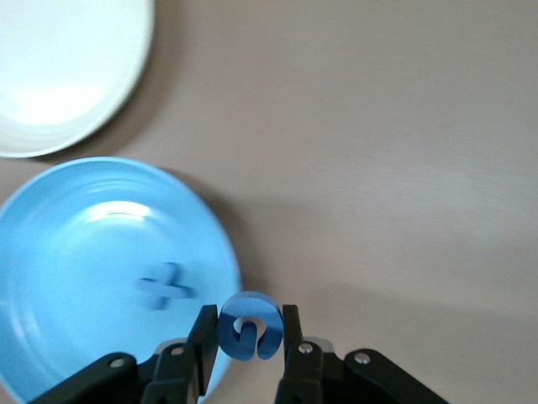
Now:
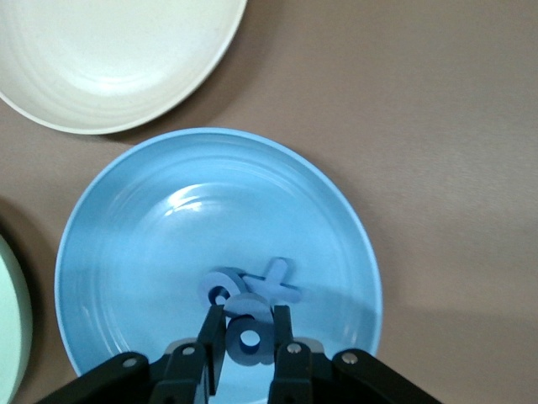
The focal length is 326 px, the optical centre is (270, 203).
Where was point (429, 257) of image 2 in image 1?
[291, 266]
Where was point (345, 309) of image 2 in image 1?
hidden
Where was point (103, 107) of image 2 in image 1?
[29, 132]
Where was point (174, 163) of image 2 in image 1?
[87, 183]
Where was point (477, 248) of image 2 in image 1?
[328, 260]
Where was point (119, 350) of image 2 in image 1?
[34, 341]
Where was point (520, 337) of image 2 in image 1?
[358, 330]
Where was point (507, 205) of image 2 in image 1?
[350, 226]
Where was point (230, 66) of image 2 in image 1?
[139, 104]
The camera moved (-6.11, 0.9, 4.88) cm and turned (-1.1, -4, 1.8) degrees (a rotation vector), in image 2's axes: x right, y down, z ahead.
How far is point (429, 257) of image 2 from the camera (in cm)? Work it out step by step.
Match in image 1: (291, 266)
Lens distortion: small
With the camera's turn undone = (291, 266) rotated by (1.1, 4, -1.8) degrees = (316, 259)
Shift in x = 316 - 429 = -113 px
Pixels from centre = 316 - 270 = 46 px
Depth = (focal length * move right - pixels from centre * move ahead) / shift = (326 * (-6.11) - 46 * 4.88) / (-113) = (-1991.86 - 224.48) / (-113) = -2216.34 / (-113) = 19.6 cm
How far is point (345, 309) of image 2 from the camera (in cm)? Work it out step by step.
Match in image 1: hidden, so can't triangulate
Estimated depth ≈ 19.0 cm
